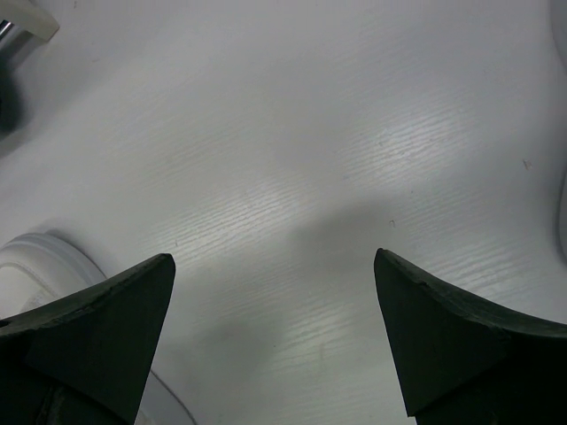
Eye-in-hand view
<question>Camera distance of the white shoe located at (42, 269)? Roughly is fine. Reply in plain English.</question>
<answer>I'd say 12 inches.</answer>
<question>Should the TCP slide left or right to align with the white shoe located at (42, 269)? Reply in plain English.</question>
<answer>Left, no doubt.</answer>
